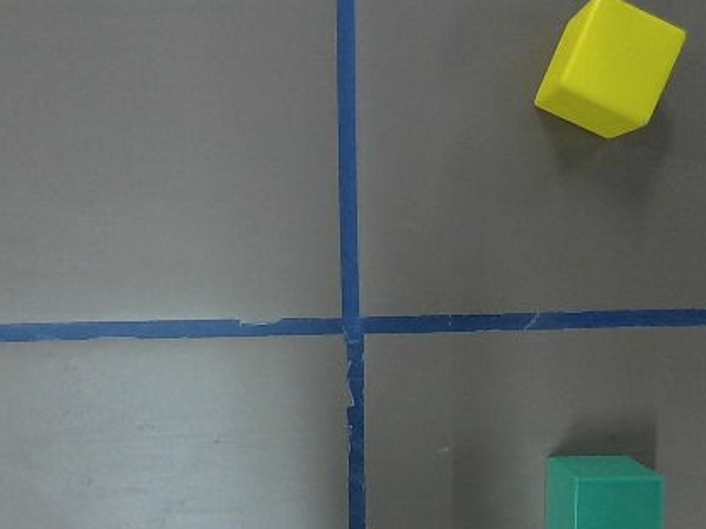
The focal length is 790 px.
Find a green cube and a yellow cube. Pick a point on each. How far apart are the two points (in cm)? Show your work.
Green cube: pixel (606, 500), depth ≈ 41.8 cm
Yellow cube: pixel (616, 53), depth ≈ 38.7 cm
Difference across the image ≈ 22.5 cm
Depth difference = 41.8 − 38.7 = 3.1 cm
Distance = √(difference across the image² + depth difference²) = √(22.5² + 3.1²) = 22.7 cm
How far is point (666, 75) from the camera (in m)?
0.39
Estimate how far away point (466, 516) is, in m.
0.47
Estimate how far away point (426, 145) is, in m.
0.43
